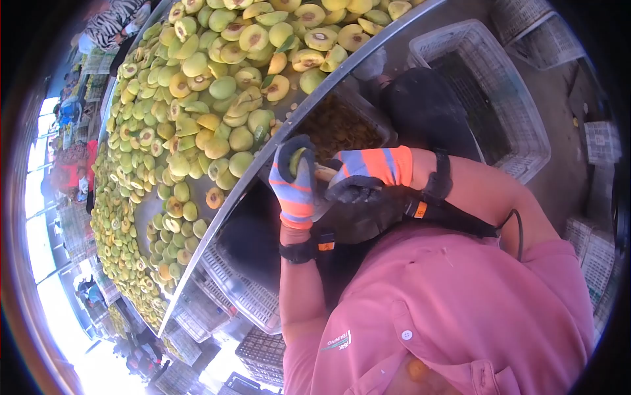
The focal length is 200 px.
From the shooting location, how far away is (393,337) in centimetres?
17.4

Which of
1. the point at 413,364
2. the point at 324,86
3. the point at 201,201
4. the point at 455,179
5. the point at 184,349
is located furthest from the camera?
the point at 184,349

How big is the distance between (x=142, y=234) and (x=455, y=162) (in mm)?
1142

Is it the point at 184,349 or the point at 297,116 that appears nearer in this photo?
the point at 297,116

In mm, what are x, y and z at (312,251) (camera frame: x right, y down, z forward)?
(-14, 75, 350)

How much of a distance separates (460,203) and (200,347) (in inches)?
110.45

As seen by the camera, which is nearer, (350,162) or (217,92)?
(350,162)

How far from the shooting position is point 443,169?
239 millimetres

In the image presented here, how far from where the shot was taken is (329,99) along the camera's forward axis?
2.117ft

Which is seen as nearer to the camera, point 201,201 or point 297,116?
point 297,116

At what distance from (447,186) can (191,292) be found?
1.385 metres

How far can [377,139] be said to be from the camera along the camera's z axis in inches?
27.10

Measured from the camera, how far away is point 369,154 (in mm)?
269

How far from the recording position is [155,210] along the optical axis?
1.896 feet

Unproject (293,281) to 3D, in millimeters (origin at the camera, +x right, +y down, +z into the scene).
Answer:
(-49, 131, 348)

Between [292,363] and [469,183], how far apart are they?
1.240ft

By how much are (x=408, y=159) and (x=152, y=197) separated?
81.1cm

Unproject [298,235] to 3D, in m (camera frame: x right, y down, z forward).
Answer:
(-0.036, 0.045, 0.336)

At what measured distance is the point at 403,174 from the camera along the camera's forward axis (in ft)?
0.881

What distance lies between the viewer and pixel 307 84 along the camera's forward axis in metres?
0.327

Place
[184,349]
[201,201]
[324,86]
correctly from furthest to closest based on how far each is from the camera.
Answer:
[184,349] → [201,201] → [324,86]

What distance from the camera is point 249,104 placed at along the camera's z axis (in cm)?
35.1

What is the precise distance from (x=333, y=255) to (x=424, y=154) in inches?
9.25
